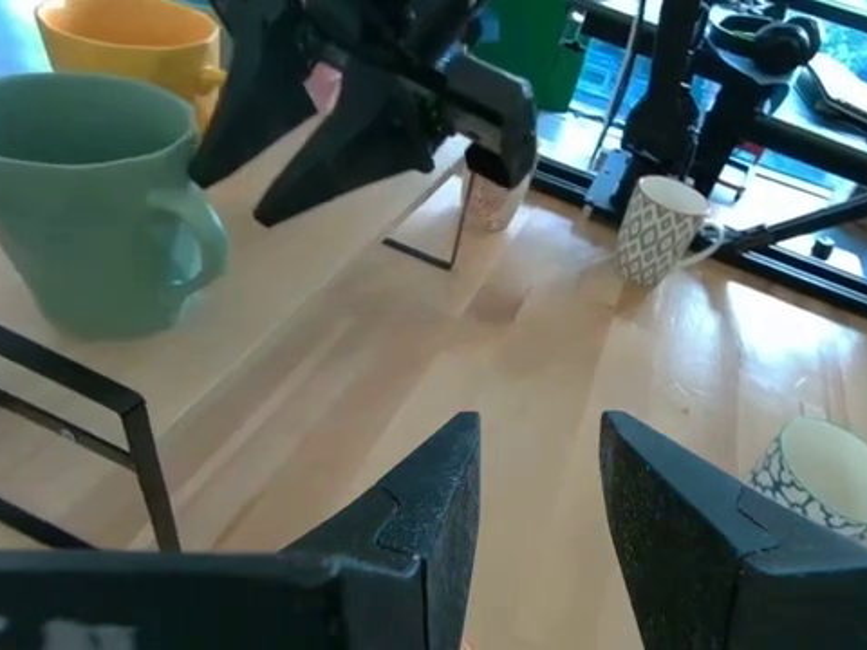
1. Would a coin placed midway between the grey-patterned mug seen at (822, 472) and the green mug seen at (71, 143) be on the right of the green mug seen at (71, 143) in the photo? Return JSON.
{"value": "yes"}
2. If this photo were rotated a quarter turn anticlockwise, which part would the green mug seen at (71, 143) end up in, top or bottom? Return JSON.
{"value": "bottom"}
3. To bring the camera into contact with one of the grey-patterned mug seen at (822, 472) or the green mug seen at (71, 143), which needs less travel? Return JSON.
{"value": "the green mug"}
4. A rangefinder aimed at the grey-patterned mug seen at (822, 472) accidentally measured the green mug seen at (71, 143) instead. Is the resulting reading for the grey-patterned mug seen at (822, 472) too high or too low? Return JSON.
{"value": "too low"}
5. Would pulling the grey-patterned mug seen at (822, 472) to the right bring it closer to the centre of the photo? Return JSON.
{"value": "no"}
